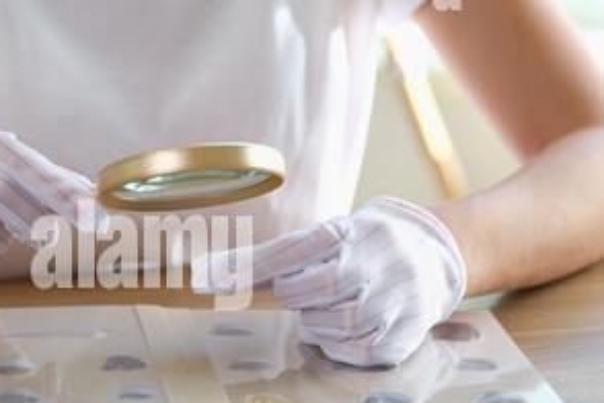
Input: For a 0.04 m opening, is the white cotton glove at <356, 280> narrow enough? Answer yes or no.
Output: No.
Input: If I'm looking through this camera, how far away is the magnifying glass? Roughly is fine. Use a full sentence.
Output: The magnifying glass is at a depth of 1.3 m.
